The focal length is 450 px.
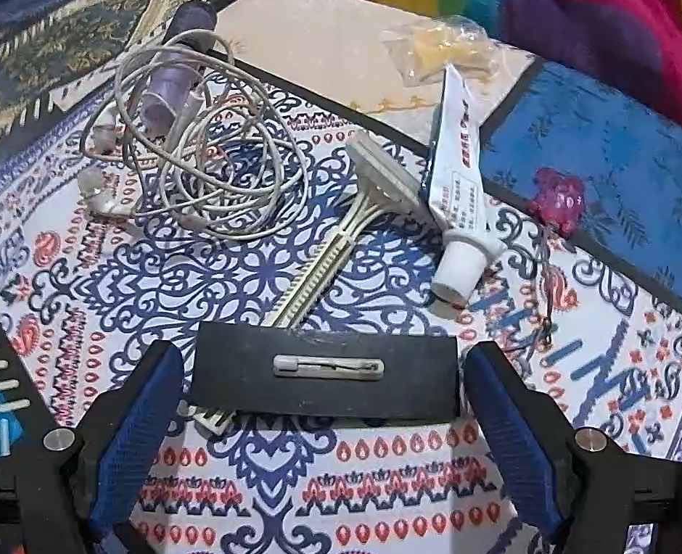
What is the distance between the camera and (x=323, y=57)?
0.208m

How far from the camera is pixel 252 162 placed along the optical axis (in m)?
0.174

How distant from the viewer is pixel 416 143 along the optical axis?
0.173 metres

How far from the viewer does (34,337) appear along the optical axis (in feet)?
0.454

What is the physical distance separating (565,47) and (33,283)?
31.5cm

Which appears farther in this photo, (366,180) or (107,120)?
(107,120)

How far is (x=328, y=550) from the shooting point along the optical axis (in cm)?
10.4

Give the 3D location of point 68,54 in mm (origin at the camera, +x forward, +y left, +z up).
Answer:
(247, 195, 155)

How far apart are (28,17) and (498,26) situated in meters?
0.409

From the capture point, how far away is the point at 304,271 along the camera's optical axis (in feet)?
0.455

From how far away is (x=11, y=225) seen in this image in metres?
0.167

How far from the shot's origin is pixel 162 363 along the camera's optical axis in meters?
0.101

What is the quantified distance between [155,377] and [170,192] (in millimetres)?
96

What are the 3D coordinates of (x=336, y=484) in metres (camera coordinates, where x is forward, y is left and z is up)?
(0.113, 0.001, -0.057)

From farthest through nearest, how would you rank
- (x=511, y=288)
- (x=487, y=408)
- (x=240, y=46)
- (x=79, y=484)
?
1. (x=240, y=46)
2. (x=511, y=288)
3. (x=487, y=408)
4. (x=79, y=484)

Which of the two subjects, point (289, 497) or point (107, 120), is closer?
point (289, 497)

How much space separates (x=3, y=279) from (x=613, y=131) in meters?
0.282

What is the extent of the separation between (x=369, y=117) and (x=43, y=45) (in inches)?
11.46

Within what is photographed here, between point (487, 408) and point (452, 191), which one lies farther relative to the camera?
point (452, 191)

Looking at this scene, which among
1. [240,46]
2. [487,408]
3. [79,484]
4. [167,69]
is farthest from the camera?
[240,46]

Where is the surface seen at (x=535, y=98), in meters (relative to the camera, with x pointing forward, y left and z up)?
(0.186, -0.094, 0.082)

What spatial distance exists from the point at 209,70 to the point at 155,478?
192 mm

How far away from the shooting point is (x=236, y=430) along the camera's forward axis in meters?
0.122
